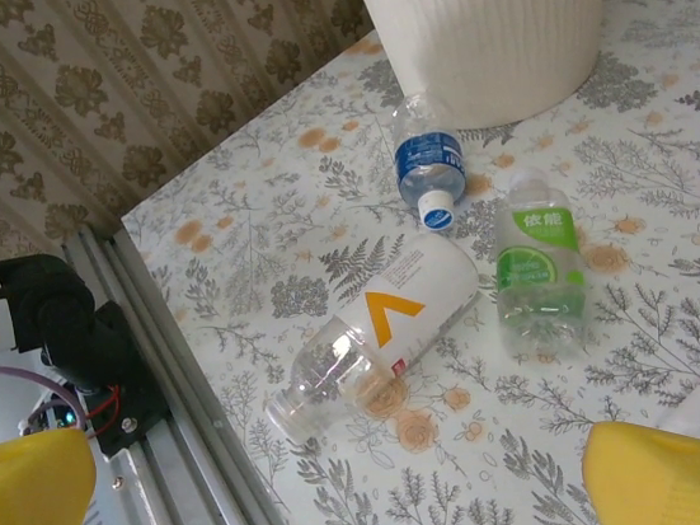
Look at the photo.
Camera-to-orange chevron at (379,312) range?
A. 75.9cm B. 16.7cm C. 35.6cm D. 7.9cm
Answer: C
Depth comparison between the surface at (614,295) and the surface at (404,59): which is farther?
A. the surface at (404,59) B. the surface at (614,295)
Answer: A
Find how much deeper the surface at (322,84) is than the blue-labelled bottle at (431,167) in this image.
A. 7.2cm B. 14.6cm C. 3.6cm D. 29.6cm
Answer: D
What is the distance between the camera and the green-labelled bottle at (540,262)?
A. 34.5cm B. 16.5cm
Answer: A
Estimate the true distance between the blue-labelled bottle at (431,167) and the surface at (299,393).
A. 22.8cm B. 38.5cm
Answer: A
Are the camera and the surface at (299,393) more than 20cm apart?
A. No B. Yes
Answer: B
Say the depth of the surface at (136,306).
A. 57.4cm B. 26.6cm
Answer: A
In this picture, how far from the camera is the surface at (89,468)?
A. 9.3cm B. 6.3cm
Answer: A
